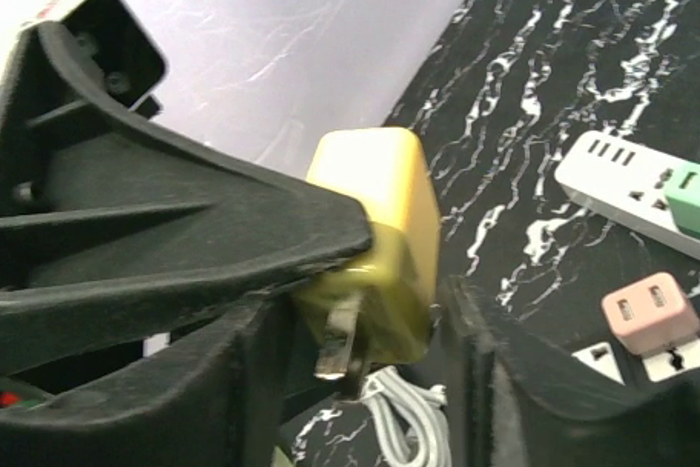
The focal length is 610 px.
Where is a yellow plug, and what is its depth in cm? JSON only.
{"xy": [379, 229], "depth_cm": 12.8}
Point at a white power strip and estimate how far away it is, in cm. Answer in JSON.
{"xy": [624, 180], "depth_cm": 41.7}
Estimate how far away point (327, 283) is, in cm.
12.4
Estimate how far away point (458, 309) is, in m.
0.124
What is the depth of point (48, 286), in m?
0.127
